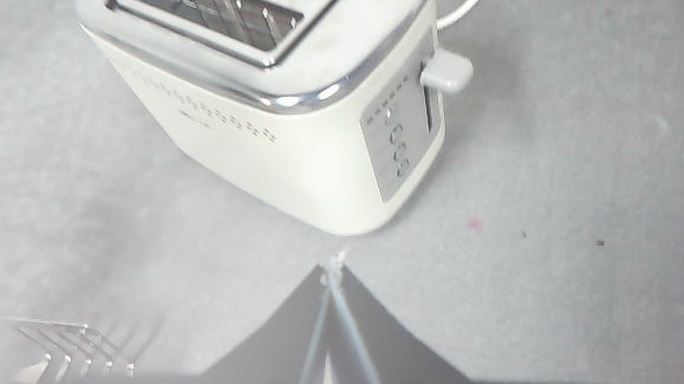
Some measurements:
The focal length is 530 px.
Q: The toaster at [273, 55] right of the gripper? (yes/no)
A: no
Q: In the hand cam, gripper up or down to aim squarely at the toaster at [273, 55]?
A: up
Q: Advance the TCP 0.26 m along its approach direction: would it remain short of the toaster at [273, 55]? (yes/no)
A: no
